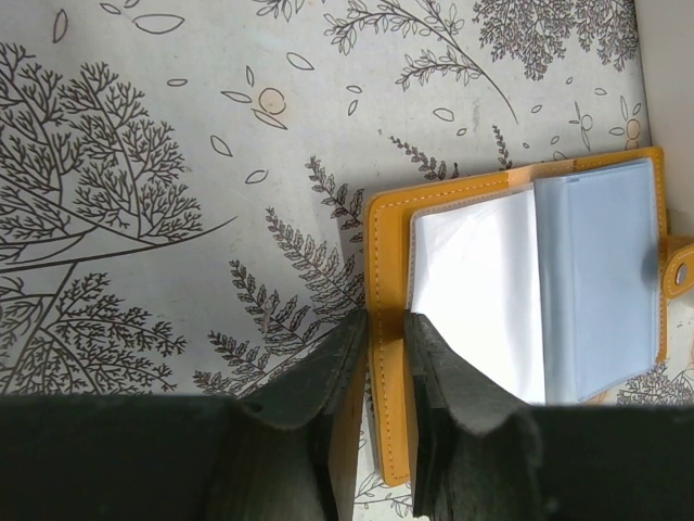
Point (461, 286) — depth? 156 mm
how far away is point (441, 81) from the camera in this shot 154 mm
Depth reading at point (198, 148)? 127 mm
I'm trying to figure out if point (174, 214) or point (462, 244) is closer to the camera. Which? Point (174, 214)
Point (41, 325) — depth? 119 mm
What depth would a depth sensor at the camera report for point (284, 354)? 144 mm
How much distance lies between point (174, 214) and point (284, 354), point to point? 51 mm
